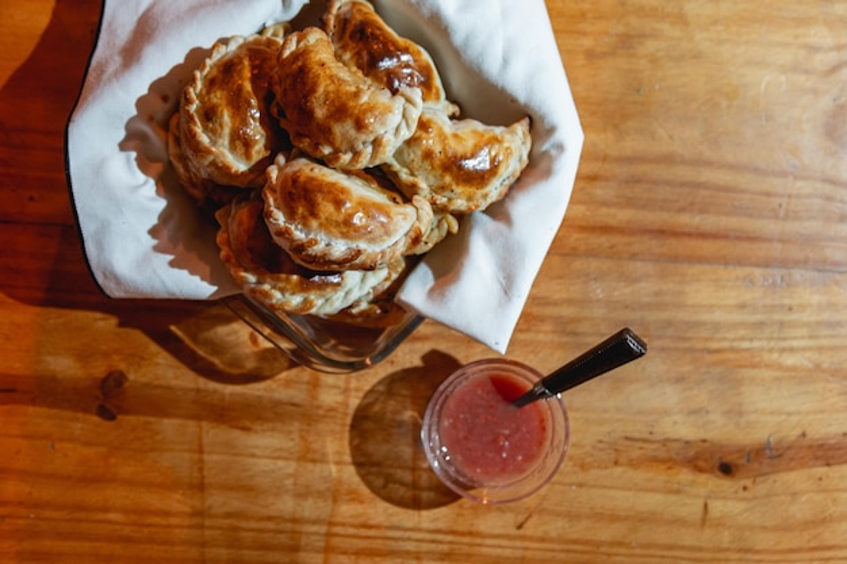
[request] Does the red sauce seen at (493, 429) measure less than 3.5 centimeters from side to side? True or false?
[reply] False.
[request] Does the plastic cup seen at (494, 433) measure less than 20 centimeters from side to side? True or false?
[reply] True.
[request] Depth check: which is nearer the camera, the baked empanada seen at (282, 271) or the plastic cup seen at (494, 433)? Tell me briefly.
[reply] the baked empanada
[request] What depth would a depth sensor at the camera report for the black plastic spoon seen at (587, 365)? Answer in a sentence.
[reply] I'd estimate 64.8 centimeters.
[request] I'd like the real length of the baked empanada seen at (282, 271), please. Tell me briefly.
[reply] Maybe 9.4 centimeters.
